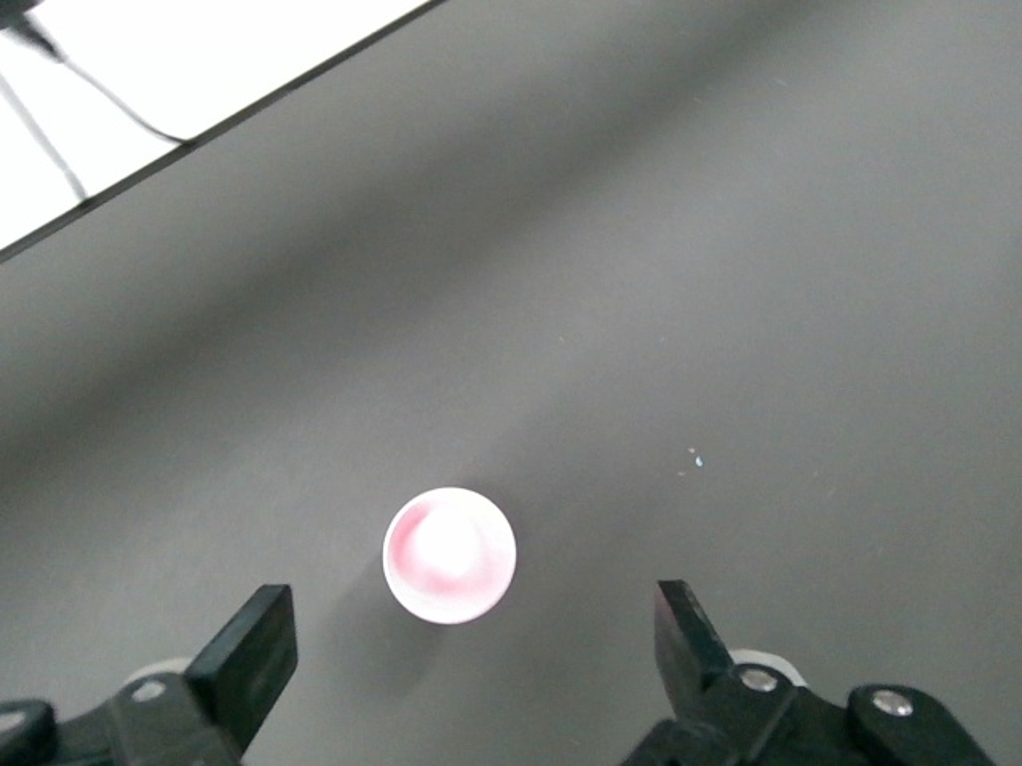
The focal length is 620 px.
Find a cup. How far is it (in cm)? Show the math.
Location: (451, 556)
Endpoints: (418, 617), (479, 496)
Size in pixels = sqrt((479 - 418)^2 + (617 - 496)^2) = 136 px
Actual size: about 7.5 cm
Depth = focal length * actual size / size in pixels = 620 * 7.5 / 136 = 34.2 cm
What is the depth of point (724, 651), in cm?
11.8
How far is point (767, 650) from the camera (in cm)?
47.7
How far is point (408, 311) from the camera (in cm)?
46.6
